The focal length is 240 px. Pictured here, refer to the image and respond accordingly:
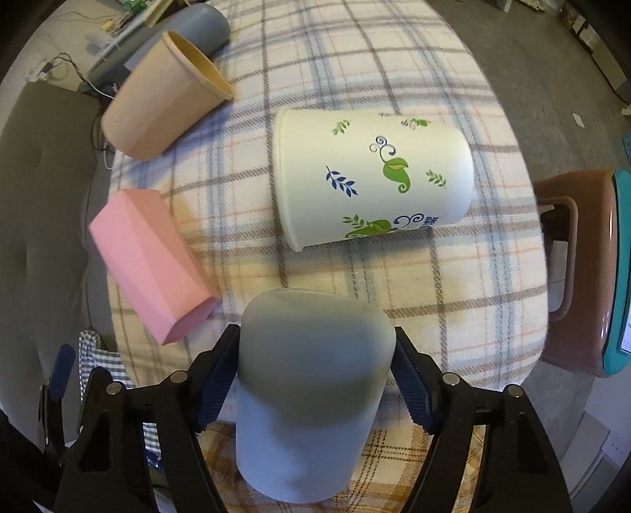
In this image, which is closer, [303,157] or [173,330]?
[303,157]

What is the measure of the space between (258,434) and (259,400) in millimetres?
19

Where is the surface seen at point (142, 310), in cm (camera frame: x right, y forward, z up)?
(-10.2, 11.6, -2.7)

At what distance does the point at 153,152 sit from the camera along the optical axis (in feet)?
0.503

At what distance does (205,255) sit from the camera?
0.537 ft

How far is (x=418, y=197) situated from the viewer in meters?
0.087

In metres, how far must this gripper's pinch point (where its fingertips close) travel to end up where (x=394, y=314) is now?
0.047

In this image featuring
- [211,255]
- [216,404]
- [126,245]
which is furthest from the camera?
[211,255]

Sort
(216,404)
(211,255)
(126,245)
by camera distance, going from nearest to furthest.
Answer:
(216,404) → (126,245) → (211,255)

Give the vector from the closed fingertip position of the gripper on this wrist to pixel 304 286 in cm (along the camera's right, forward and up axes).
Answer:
(-0.8, 2.0, 2.3)

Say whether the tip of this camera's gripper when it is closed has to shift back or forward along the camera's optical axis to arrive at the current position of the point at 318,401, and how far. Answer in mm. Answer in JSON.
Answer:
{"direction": "back", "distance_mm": 46}

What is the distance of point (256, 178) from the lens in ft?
0.514

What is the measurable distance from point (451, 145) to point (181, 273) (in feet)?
0.495

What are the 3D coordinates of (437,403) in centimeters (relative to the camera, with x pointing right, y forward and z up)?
(3.8, 6.0, -4.3)

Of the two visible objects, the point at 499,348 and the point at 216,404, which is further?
the point at 499,348

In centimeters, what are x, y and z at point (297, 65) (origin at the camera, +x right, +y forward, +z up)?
(-1.5, 15.2, 16.6)

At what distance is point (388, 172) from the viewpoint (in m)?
0.082

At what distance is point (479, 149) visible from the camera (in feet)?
0.406

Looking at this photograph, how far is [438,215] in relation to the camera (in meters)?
0.095

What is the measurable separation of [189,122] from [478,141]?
214 mm

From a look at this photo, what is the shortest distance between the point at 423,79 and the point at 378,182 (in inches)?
5.30

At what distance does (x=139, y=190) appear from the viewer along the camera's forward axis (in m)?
0.132

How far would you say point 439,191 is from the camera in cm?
8.5

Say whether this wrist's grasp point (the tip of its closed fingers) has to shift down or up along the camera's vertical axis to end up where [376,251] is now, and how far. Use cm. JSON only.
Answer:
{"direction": "up", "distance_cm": 4.4}

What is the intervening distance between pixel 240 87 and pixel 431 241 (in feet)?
0.642

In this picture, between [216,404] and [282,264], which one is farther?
[282,264]
